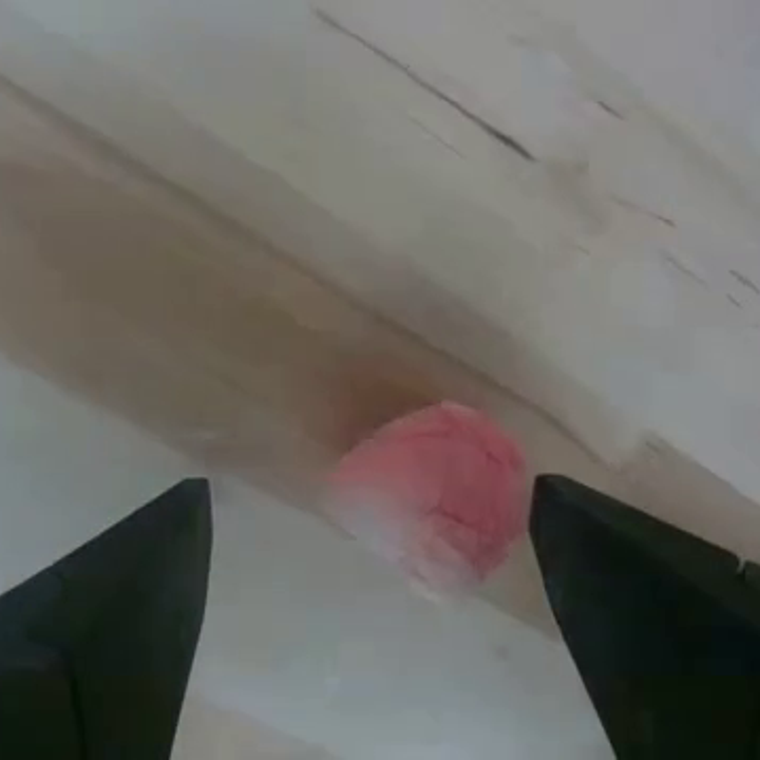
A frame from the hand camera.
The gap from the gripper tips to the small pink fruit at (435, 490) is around 1.2cm.
